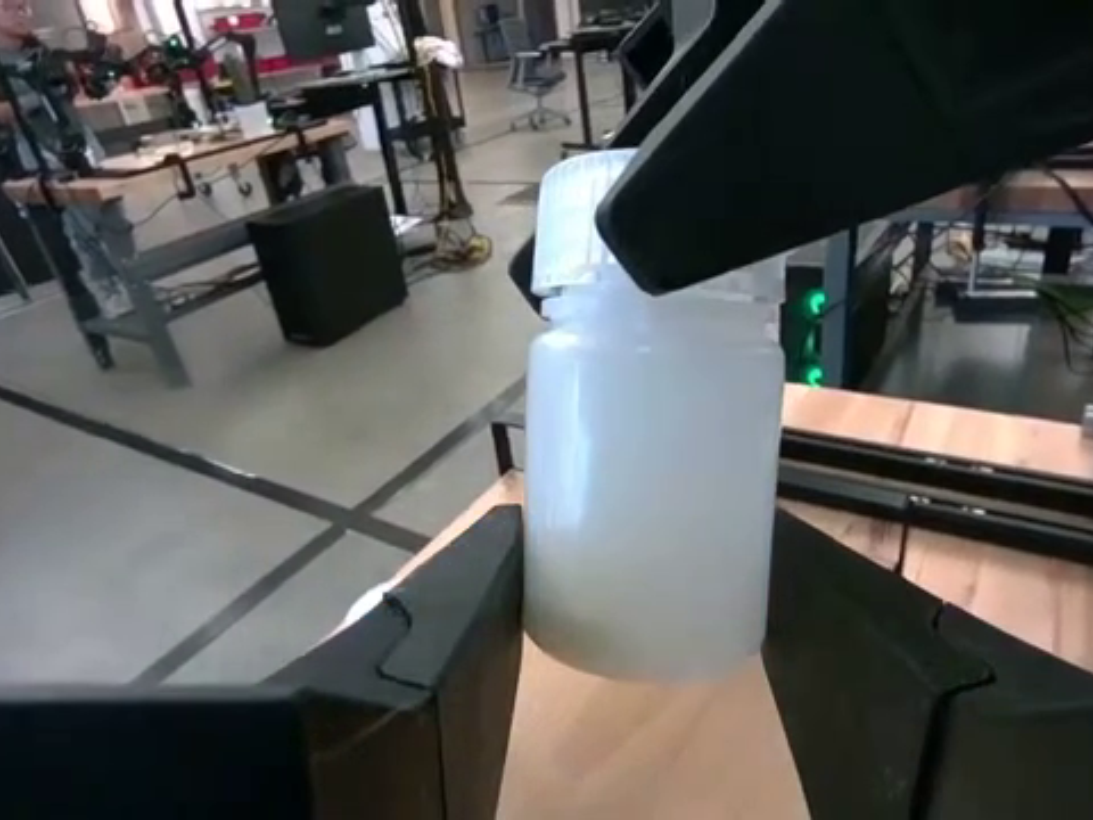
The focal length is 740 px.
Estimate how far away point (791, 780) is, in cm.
22.7
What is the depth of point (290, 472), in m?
2.354
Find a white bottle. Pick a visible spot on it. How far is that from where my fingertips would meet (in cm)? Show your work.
Where the fingertips would meet: at (651, 545), depth ≈ 11.0 cm
White bottle: at (652, 456), depth ≈ 8.8 cm
Forward = object depth - fingertip depth = 8.8 - 11.0 = -2.2 cm
Right of the fingertips ≈ -0.2 cm
Down from the fingertips ≈ -1.4 cm
Straight-line distance = √(forward² + right² + down²) = √((-2.2)² + (-0.2)² + (-1.4)²) = 2.6 cm
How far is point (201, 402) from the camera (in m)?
2.894
